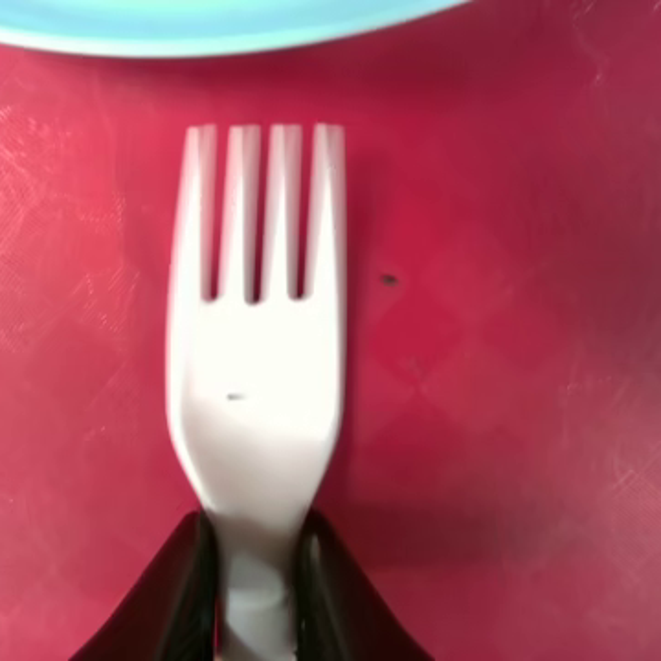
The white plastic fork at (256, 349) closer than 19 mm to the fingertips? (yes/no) no
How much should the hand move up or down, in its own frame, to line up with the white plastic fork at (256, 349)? up by 32 mm
